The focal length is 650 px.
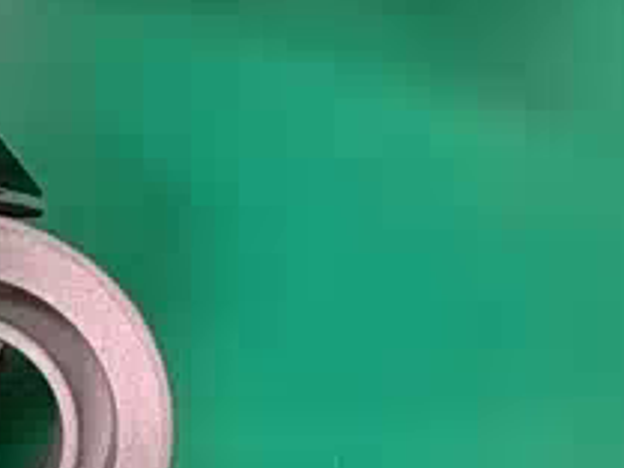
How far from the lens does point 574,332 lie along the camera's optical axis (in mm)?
343

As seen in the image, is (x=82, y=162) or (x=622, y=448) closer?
(x=82, y=162)

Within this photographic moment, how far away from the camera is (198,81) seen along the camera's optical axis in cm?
23.5

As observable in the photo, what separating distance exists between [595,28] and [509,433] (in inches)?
8.68

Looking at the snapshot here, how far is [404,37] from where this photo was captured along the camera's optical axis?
11.21 inches

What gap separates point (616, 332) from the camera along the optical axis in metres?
0.363

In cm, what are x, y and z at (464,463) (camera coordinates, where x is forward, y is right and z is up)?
(29.9, 7.2, -10.9)

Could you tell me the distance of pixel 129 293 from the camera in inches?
8.63

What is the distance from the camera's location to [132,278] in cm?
22.0

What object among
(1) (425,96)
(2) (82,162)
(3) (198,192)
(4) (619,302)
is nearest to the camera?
(2) (82,162)

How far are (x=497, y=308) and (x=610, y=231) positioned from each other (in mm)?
98

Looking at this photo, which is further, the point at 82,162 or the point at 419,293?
the point at 419,293

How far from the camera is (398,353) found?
28.0 centimetres

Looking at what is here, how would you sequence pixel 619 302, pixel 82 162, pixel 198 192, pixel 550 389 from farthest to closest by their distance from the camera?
pixel 619 302 → pixel 550 389 → pixel 198 192 → pixel 82 162

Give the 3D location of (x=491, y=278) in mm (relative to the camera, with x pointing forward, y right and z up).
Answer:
(310, 86, -22)

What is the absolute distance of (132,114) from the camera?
0.222m

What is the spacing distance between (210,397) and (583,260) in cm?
22.1

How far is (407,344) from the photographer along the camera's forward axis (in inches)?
11.12

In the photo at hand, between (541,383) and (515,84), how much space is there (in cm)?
15.1

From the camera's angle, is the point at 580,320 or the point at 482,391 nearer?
the point at 482,391

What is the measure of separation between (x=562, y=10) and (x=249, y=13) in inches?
7.15

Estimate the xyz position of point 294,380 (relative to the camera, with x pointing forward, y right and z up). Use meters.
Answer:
(0.251, -0.007, -0.058)

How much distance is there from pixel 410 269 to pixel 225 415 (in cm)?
10.4
